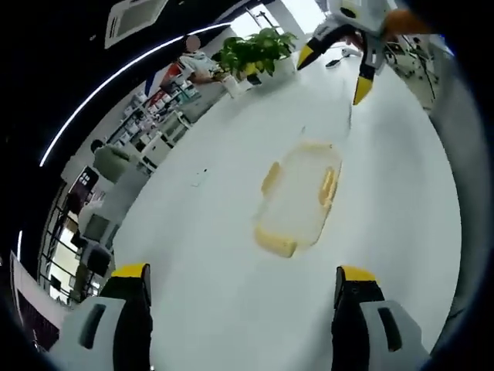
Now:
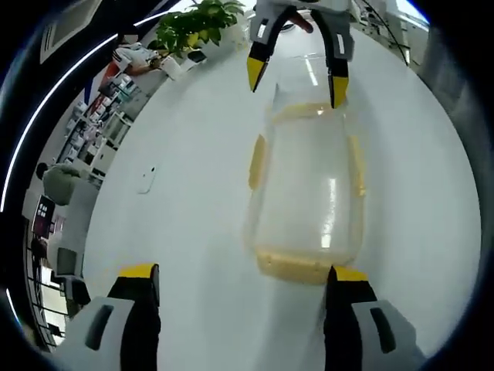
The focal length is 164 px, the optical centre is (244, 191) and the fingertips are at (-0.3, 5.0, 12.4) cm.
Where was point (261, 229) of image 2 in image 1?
[263, 220]
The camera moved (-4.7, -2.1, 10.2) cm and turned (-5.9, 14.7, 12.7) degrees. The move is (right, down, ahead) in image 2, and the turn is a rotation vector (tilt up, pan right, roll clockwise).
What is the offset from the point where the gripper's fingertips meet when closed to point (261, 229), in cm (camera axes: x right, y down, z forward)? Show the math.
Match in image 1: (263, 220)
Lens distortion: small
Corrected for the turn = (263, 220) rotated by (5.9, -14.7, -12.7) degrees = (225, 203)
Parallax in x = 225 − 261 = -36 px
Pixels from centre = 225 − 244 = -19 px
Depth = (focal length × move right − pixels from centre × move ahead) / parallax = (164 × (-4.7) − (-19) × 10.2) / (-36) = (-770.8 − (-193.8)) / (-36) = -577 / (-36) = 16.0 cm
Right of the camera = (x − centre x) × depth / focal length = (261 − 244) × 16.0 / 164 = 1.7 cm
Down from the camera = (y − centre y) × depth / focal length = (229 − 191) × 16.0 / 164 = 3.7 cm
From the fingertips = (right, down, depth) − fingertips = (1.7, 3.7, 16.0) − (-0.3, 5.0, 12.4) = (2.0, -1.3, 3.6) cm
Would closing now pinch that exact spot? no
